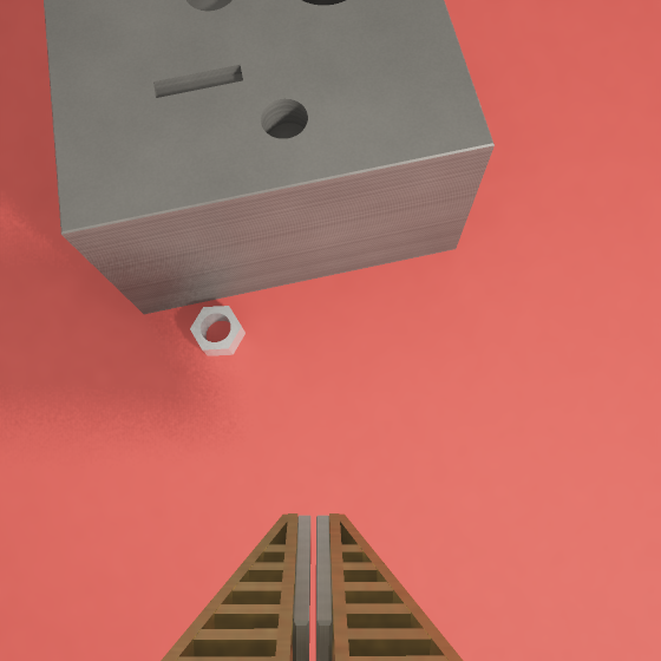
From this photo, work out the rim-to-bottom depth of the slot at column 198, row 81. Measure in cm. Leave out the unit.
0.3
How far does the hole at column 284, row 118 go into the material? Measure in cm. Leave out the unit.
1.1
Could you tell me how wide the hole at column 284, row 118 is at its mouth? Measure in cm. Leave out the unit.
1.3
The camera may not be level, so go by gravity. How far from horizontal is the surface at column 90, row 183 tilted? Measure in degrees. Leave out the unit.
0
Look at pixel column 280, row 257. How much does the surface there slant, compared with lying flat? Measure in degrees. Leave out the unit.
90
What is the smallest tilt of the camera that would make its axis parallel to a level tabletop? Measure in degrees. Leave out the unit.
72
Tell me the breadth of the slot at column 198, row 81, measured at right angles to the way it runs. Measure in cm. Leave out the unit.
0.6
